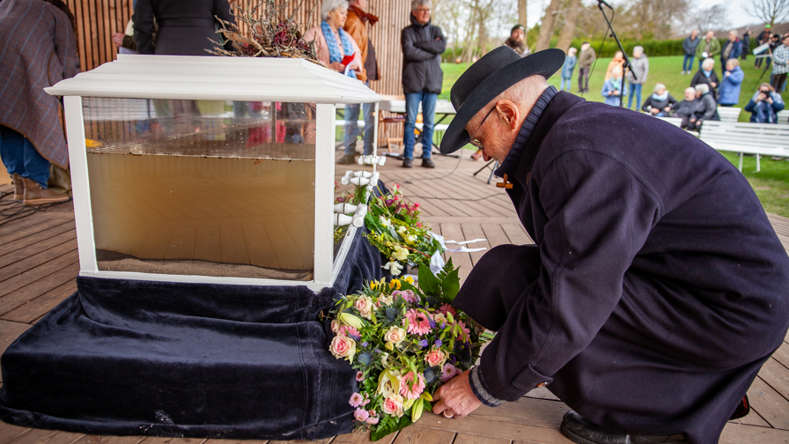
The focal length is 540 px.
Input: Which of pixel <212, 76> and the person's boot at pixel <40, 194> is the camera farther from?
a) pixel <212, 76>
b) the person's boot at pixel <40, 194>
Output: b)
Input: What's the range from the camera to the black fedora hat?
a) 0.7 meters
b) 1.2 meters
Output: b)
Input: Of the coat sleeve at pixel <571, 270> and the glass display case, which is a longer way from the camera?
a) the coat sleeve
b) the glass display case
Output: b)
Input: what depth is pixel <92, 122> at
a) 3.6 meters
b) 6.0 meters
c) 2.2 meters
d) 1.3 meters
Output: d)
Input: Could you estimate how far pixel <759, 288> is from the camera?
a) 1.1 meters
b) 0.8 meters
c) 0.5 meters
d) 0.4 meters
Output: a)
